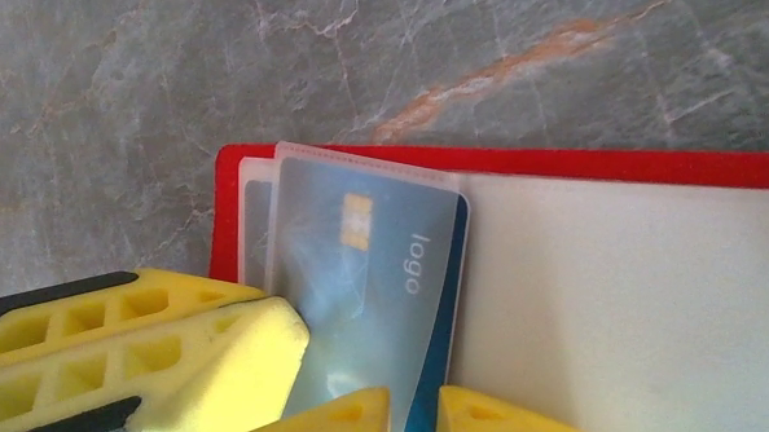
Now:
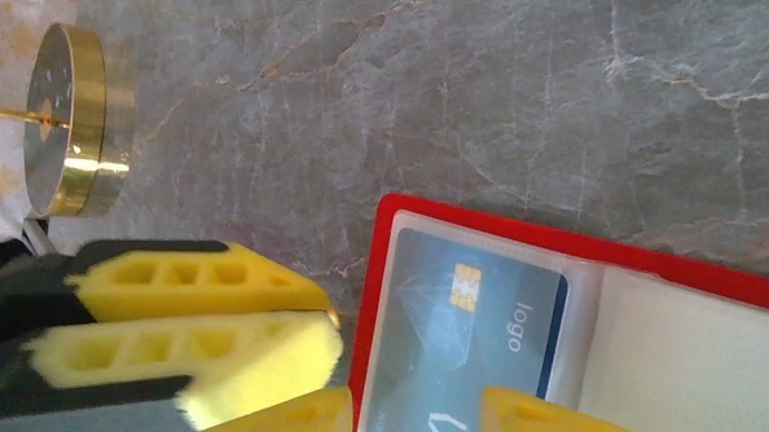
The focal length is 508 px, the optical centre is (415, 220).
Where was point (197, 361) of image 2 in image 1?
moved
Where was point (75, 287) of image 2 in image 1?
out of view
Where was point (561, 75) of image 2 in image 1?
[233, 45]
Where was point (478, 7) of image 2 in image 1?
[172, 4]
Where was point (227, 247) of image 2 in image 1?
moved
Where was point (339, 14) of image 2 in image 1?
[85, 40]
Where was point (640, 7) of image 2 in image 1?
out of view
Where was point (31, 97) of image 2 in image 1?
out of view
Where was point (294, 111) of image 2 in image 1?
[72, 140]
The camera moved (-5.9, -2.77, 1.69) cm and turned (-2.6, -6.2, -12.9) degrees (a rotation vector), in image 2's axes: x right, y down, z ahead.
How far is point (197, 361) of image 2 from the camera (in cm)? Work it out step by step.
In image 1: it moved, so can't triangulate
Estimated depth: about 10.8 cm
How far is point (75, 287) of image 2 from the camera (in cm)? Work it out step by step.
In image 1: out of view, so can't triangulate
Estimated depth: about 12.6 cm
